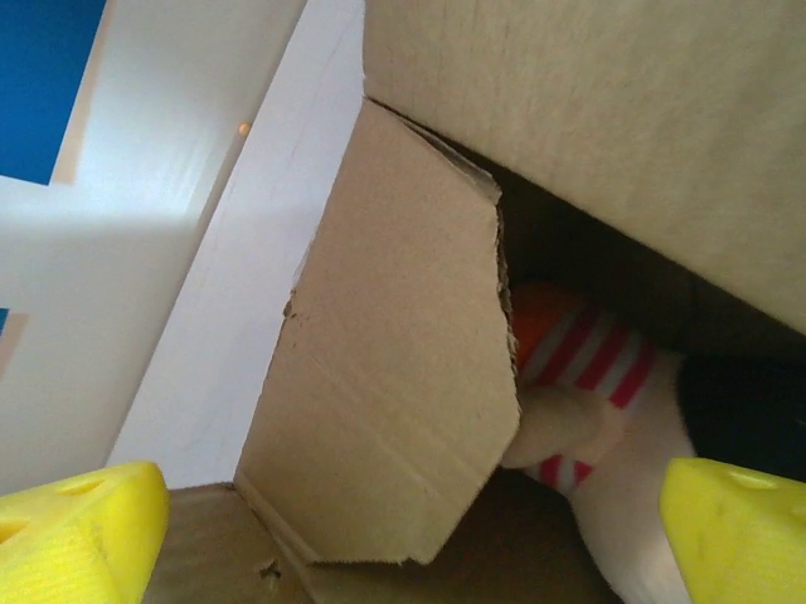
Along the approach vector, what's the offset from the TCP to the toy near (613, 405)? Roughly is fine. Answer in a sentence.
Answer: The toy near (613, 405) lies ahead of the gripper tips, along the gripper axis, by 6 centimeters.
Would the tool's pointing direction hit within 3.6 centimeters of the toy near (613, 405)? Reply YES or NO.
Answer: NO
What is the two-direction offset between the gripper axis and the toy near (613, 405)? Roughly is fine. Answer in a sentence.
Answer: The sideways and vertical offset from the gripper's axis to the toy near (613, 405) is 7 centimeters right and 3 centimeters down.
